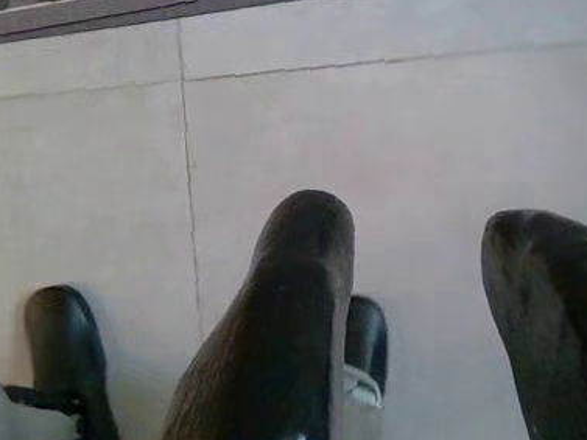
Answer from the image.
<question>How far is the point at x=382, y=363 from me, looking through this camera in millimeters? Roughly is fine. Leave out the unit.</question>
<answer>619</answer>
<question>How far is the point at x=150, y=122 from me, looking through this camera in millimeters? Roughly is fine. Leave out the unit.</question>
<answer>667</answer>
<question>How far is the point at x=33, y=173 from me, looking through this camera in millimeters? Roughly is fine. Leave out the unit.</question>
<answer>680</answer>
<question>How far is the point at x=2, y=209 from me, looking through this camera in millimeters? Roughly is fine. Leave out the unit.</question>
<answer>685</answer>
<question>How far is the point at x=66, y=280 from me, looking through this camera in millimeters? Roughly is fine. Leave out the unit.</question>
<answer>678</answer>
<question>How far is the point at x=56, y=160 from me, looking through this camera in millimeters? Roughly is fine. Leave out the unit.</question>
<answer>678</answer>
<question>Along the viewing direction, how far away is the point at x=430, y=387 in millimeters? Roughly is fine. Leave out the unit.</question>
<answer>638</answer>
